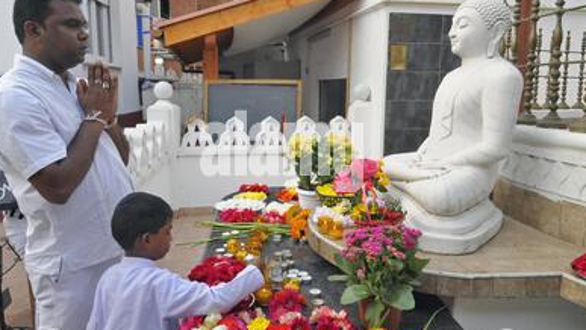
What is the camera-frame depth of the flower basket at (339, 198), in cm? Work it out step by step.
Edges: (316, 187), (357, 201)
True span parallel to the image plane ~ 26.7 cm
Span in pixels = sqrt((357 - 316)**2 + (201 - 187)**2) = 43 px
Focal length ~ 450 px
Depth = focal length * true span / span in pixels = 450 * 26.7 / 43 = 279.4 cm
